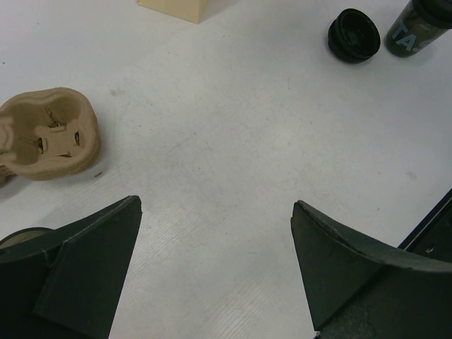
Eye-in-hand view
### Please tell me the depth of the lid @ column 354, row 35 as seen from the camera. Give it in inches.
18.8 inches

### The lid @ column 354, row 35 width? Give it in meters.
0.086 meters

